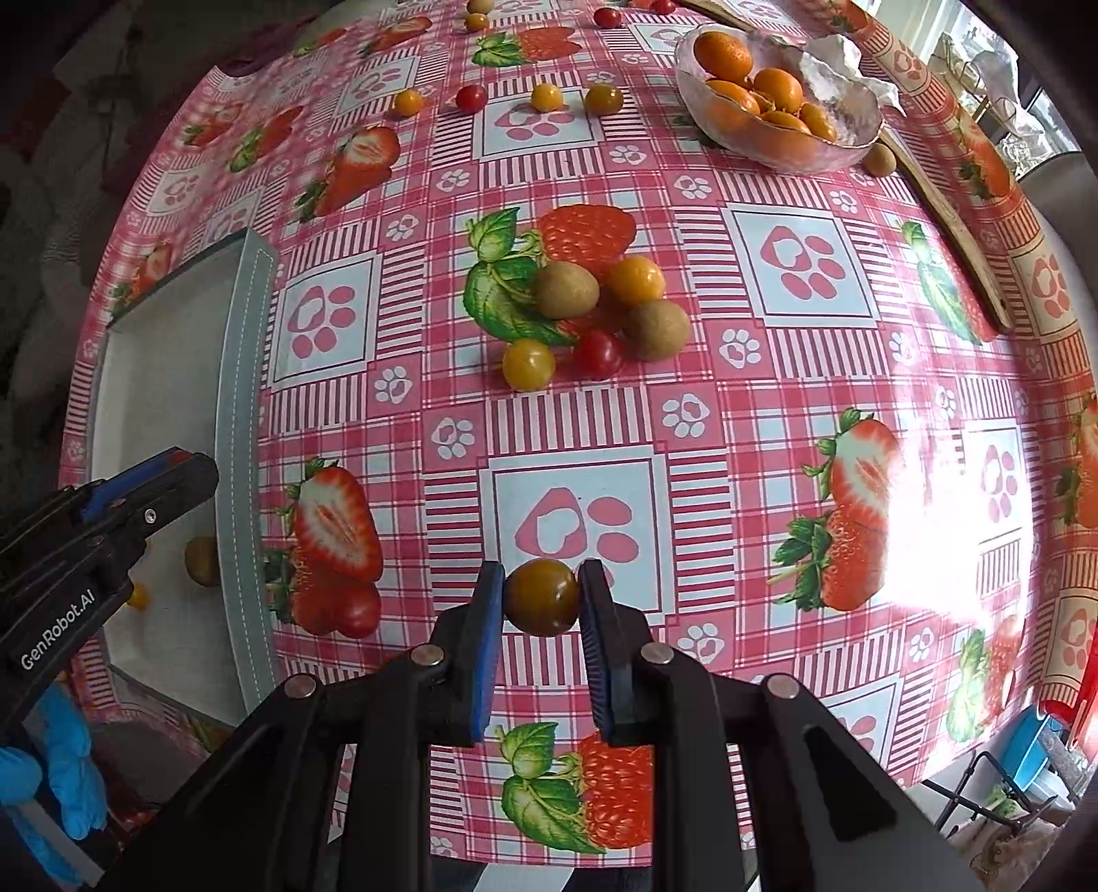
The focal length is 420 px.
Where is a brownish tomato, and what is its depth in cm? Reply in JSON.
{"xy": [541, 596], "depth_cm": 10.9}
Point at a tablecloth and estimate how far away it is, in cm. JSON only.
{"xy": [687, 426], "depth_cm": 16.4}
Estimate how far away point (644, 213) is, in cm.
17.6
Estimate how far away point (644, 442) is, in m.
0.167
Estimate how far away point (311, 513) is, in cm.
18.8
